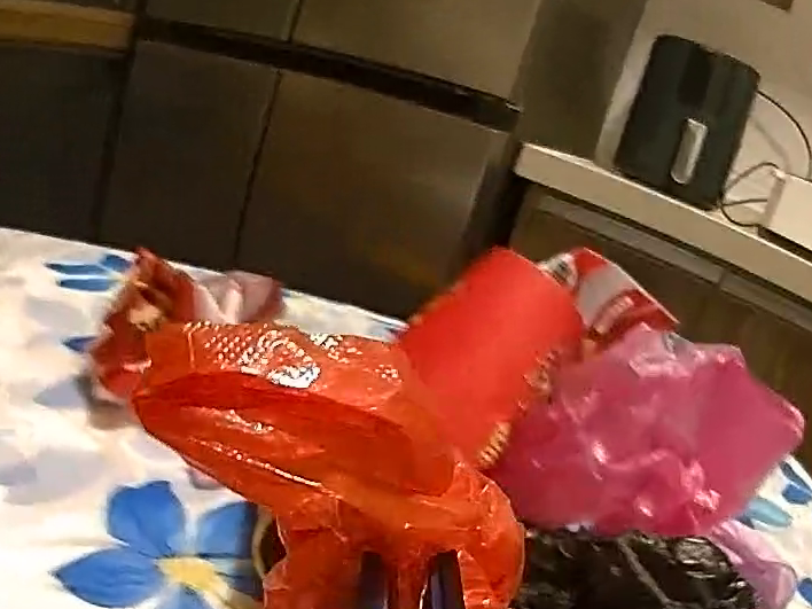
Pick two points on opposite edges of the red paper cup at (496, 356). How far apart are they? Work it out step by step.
Actual size ~ 5.5 cm
Endpoints: (430, 303), (541, 392)
Size in the image = sqrt((541 - 430)**2 + (392 - 303)**2) = 142 px
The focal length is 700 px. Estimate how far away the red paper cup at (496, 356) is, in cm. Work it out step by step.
Distance from the camera = focal length * actual size / size in the image = 700 * 5.5 / 142 = 27.1 cm
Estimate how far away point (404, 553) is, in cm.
11.5
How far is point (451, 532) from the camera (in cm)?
11.8
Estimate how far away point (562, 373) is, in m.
0.264
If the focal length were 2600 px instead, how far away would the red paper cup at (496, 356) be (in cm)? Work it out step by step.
Distance from the camera = focal length * actual size / size in the image = 2600 * 5.5 / 142 = 100.7 cm
